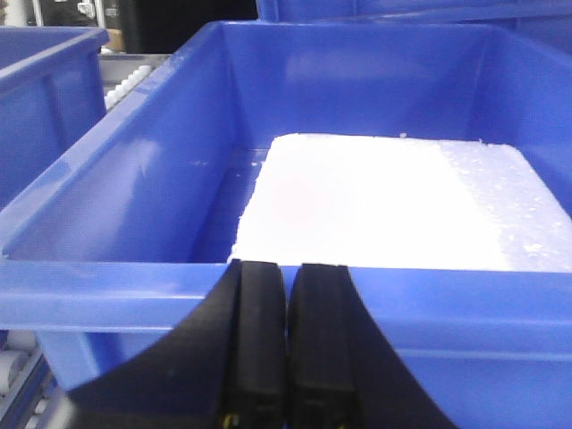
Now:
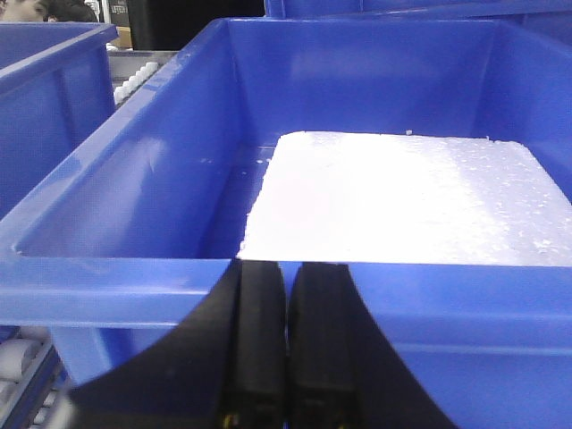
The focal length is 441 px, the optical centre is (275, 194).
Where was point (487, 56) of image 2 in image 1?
[481, 60]
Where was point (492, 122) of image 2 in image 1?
[485, 125]
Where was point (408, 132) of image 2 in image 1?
[402, 135]
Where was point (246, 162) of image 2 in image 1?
[240, 164]
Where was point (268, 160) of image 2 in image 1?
[262, 162]
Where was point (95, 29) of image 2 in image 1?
[86, 33]
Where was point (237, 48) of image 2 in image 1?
[230, 52]
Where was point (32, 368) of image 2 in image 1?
[20, 380]
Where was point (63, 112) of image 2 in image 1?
[53, 116]
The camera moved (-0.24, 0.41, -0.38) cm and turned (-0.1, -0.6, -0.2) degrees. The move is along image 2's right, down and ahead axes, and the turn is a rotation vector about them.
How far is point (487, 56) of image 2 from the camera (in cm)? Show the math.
Match in image 1: (481, 60)
Lens distortion: small
With the camera's turn undone = (481, 60) rotated by (0.1, 0.6, 0.2) degrees = (487, 59)
Shift in y = 59 - 56 = 3 px, too small to triangulate
Depth: about 53.1 cm
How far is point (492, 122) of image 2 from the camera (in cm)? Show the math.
Match in image 1: (485, 125)
Lens distortion: small
With the camera's turn undone = (485, 125) rotated by (0.1, 0.6, 0.2) degrees = (491, 125)
Shift in y = 125 - 122 = 3 px, too small to triangulate
Depth: about 52.3 cm
